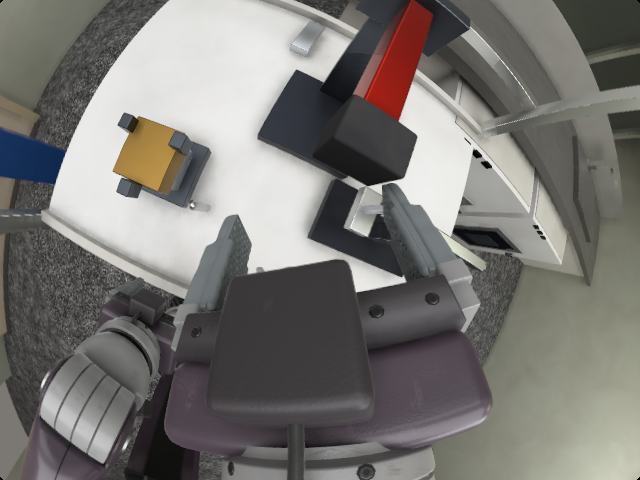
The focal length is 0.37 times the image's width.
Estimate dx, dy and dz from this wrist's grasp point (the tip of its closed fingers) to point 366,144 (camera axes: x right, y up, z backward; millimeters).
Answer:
(28, 31, 48)

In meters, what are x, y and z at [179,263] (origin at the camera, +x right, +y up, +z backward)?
(-0.255, -0.043, -0.383)

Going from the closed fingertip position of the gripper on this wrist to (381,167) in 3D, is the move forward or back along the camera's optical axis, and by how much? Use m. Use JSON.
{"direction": "back", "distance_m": 0.042}

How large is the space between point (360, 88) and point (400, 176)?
0.076m

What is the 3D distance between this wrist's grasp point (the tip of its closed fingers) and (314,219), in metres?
0.289

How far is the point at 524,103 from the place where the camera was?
0.370m

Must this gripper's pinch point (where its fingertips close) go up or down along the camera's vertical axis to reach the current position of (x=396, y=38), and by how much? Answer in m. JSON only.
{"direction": "up", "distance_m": 0.127}

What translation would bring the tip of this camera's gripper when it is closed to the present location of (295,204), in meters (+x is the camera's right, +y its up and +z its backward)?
(-0.040, 0.049, -0.278)

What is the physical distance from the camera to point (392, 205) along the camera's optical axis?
0.129 m

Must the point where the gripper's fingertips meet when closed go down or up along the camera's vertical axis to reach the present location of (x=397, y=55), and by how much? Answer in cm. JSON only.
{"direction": "up", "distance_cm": 10.9}

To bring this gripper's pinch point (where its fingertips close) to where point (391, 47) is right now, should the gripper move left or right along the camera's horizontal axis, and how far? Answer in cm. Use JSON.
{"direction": "right", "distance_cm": 5.4}

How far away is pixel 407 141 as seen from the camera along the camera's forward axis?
0.116m

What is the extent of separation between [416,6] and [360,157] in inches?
6.81

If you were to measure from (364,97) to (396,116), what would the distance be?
0.89 inches

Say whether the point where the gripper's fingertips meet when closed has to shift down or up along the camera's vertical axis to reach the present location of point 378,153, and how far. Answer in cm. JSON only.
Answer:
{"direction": "up", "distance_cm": 2.7}

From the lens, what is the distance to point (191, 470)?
445mm

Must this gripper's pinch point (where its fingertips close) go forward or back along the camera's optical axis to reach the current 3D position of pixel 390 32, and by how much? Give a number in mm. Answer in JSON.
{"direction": "back", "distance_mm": 24}

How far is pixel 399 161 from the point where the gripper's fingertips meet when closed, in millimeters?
67

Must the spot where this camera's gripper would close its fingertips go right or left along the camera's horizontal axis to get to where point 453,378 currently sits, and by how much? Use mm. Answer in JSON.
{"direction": "right", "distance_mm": 38}

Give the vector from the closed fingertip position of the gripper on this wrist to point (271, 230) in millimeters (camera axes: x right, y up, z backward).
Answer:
(-83, 1, -270)
